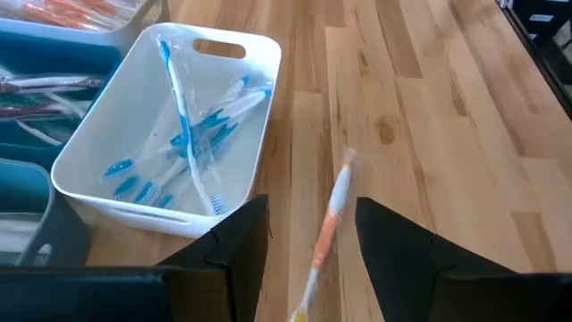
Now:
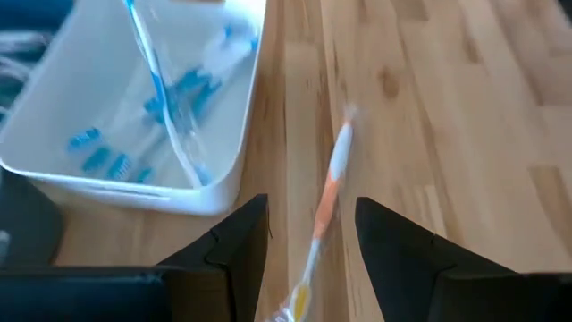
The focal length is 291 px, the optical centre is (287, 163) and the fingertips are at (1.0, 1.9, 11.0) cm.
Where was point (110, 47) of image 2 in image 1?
[146, 91]
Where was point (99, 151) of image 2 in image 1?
[130, 179]
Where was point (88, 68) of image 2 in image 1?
[127, 108]
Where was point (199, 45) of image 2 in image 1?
[221, 92]
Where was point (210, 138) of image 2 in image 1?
[225, 171]
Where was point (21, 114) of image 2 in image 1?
[73, 144]
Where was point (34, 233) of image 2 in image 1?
[67, 249]
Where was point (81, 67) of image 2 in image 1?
[122, 107]
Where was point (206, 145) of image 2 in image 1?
[221, 178]
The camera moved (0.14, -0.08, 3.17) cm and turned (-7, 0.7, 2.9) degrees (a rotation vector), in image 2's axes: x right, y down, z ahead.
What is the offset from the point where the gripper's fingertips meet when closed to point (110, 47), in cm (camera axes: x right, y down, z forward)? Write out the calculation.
Match in image 1: (146, 91)
Lens distortion: small
Corrected for the turn = (146, 91) rotated by (7, -0.7, -2.9) degrees = (132, 59)
Disparity in x = 132 − 110 = 22 px
Pixels from centre = 132 − 287 = -155 px
Depth = (focal length × move right − pixels from centre × move ahead) / disparity = (291 × 0.14 − (-155) × 3.17) / 22 = (40.74 − (-491.35)) / 22 = 532.09 / 22 = 24.2 cm
Right of the camera ≈ -15.0 cm
Down from the camera ≈ -9.7 cm
Offset = (right, down, depth) − fingertips = (-15.0, -9.7, 24.2) − (1.0, 1.9, 11.0) = (-16.0, -11.6, 13.2) cm
Between the fingers? no
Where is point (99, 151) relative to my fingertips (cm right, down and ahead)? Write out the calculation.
Match in image 1: (130, 179)
Lens distortion: small
Corrected for the turn = (130, 179) rotated by (7, -0.7, -2.9) degrees = (126, 151)
Disparity in x = 126 − 99 = 27 px
Pixels from centre = 126 − 287 = -161 px
Depth = (focal length × move right − pixels from centre × move ahead) / disparity = (291 × 0.14 − (-161) × 3.17) / 27 = (40.74 − (-510.37)) / 27 = 551.11 / 27 = 20.4 cm
Right of the camera ≈ -13.4 cm
Down from the camera ≈ -0.8 cm
Offset = (right, down, depth) − fingertips = (-13.4, -0.8, 20.4) − (1.0, 1.9, 11.0) = (-14.4, -2.7, 9.4) cm
Between the fingers? no
